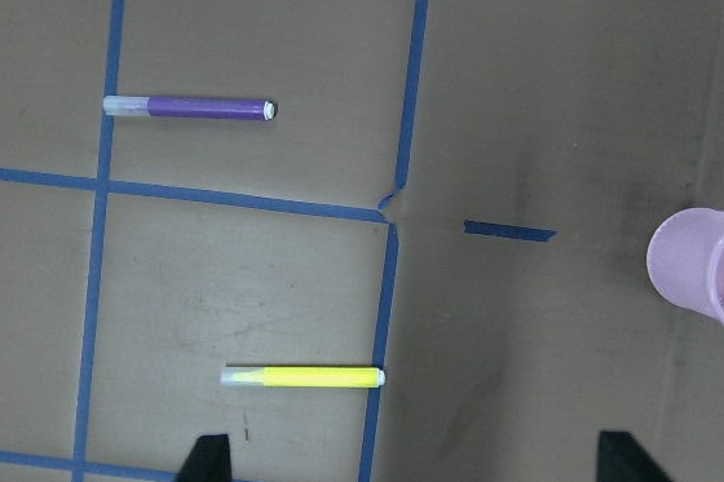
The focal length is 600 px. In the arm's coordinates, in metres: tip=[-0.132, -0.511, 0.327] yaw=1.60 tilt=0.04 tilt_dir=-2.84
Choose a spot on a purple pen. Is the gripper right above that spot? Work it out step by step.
Purple pen: at (115, 105)
Going straight down, the gripper lands at: (390, 268)
Offset right in the image ≈ -0.215 m
Offset up in the image ≈ 0.133 m
Image right, in the arm's axes = (cos(yaw), sin(yaw)) = (cos(1.60), sin(1.60)) = (-0.029, 1.000)
Image up, in the arm's axes = (-sin(yaw), cos(yaw)) = (-1.000, -0.029)
Move = offset right × image right + offset up × image up = -0.215 × (-0.029, 1.000) + 0.133 × (-1.000, -0.029) = (-0.127, -0.219) m
New position = tip + move = (-0.132, -0.511) + (-0.127, -0.219) = (-0.259, -0.730) m
Length of the move = √((-0.127)² + (-0.219)²) = 0.253 m
Lined up (within 0.02 m)? 0.253 ≥ 0.02, so no
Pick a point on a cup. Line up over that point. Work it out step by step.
Cup: at (713, 261)
Going straight down, the gripper lands at: (390, 268)
Offset right in the image ≈ 0.208 m
Offset up in the image ≈ 0.016 m
Image right, in the arm's axes = (cos(yaw), sin(yaw)) = (cos(1.60), sin(1.60)) = (-0.029, 1.000)
Image up, in the arm's axes = (-sin(yaw), cos(yaw)) = (-1.000, -0.029)
Move = offset right × image right + offset up × image up = 0.208 × (-0.029, 1.000) + 0.016 × (-1.000, -0.029) = (-0.022, 0.208) m
New position = tip + move = (-0.132, -0.511) + (-0.022, 0.208) = (-0.154, -0.303) m
Length of the move = √((-0.022)² + 0.208²) = 0.209 m
Lined up before moving (within 0.02 m)? 0.209 ≥ 0.02, so no
